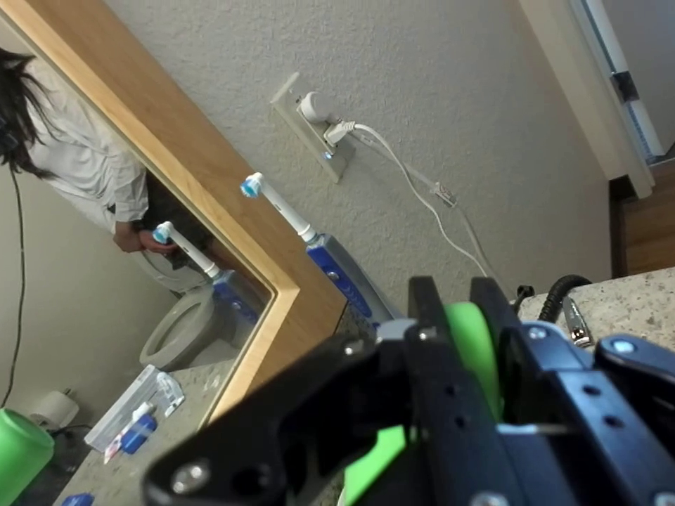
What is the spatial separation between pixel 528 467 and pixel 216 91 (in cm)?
45.9

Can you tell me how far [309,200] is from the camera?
539 mm

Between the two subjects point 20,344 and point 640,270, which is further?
point 20,344

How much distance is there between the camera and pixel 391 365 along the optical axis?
0.12 meters

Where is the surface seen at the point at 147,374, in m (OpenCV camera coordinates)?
(-0.306, 0.196, 0.844)

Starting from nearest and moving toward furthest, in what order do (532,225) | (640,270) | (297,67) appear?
(297,67)
(532,225)
(640,270)

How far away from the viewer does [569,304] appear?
0.44 meters

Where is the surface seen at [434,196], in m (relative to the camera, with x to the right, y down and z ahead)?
(0.123, -0.071, 0.644)

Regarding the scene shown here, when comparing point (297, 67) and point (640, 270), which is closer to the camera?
point (297, 67)

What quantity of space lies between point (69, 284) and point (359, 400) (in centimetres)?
226.2

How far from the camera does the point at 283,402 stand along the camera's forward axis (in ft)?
0.33

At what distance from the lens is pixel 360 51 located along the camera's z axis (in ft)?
2.28

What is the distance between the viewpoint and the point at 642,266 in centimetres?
161.5

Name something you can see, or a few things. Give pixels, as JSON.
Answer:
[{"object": "mug", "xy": [375, 464]}]

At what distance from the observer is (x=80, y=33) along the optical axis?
37.2cm

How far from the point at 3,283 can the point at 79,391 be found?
0.52m

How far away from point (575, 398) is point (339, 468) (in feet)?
0.18

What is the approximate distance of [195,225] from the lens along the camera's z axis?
1.549 feet
